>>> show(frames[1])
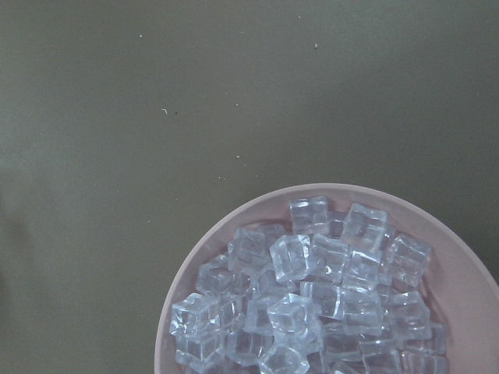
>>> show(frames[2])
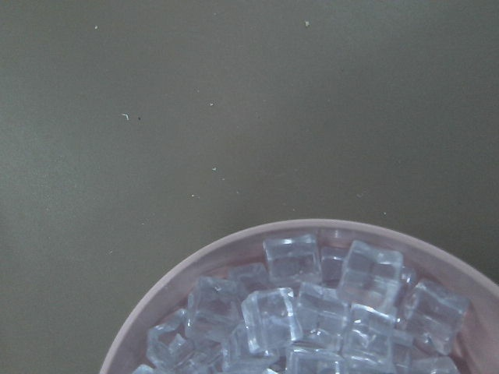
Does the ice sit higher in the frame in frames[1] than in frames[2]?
yes

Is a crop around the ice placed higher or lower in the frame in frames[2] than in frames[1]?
lower

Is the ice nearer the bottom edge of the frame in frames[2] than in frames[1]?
yes

